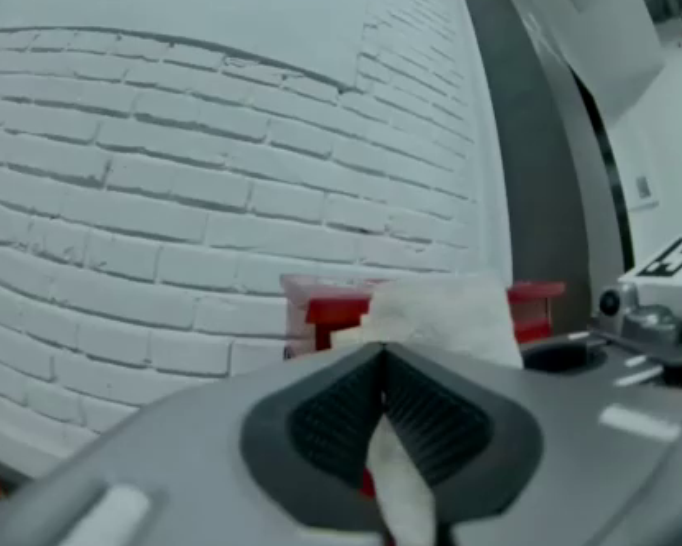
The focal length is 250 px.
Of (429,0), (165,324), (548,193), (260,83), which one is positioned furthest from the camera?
(429,0)

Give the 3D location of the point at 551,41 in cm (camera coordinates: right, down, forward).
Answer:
(80.8, -86.2, 48.5)

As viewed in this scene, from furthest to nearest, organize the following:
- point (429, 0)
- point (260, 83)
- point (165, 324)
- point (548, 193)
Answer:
point (429, 0) → point (548, 193) → point (260, 83) → point (165, 324)

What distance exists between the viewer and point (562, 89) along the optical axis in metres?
0.422

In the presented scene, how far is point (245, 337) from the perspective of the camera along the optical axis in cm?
38.1

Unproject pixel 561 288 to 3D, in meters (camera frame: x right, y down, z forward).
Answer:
(0.313, 0.037, 0.282)

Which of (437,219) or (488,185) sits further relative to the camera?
(488,185)

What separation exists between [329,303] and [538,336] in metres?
0.297

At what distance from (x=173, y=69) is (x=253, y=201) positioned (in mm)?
303

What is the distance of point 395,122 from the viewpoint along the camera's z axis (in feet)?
1.569

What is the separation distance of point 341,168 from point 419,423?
0.430 meters

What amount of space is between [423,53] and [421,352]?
2.672 feet

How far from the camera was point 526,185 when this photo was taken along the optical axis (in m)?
0.494

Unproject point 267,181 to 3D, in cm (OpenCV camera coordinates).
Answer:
(-12.6, -14.8, 38.9)

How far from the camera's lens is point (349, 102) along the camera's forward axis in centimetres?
43.9

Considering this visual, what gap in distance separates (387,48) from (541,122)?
458 millimetres

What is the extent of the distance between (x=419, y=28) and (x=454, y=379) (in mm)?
937

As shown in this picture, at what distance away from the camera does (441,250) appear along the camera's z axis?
513 millimetres

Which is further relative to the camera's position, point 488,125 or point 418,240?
point 488,125

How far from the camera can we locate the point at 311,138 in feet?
1.354

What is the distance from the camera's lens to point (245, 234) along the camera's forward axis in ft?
1.244

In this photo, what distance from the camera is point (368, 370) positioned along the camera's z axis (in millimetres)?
102

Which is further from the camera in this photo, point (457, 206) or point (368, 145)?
point (457, 206)
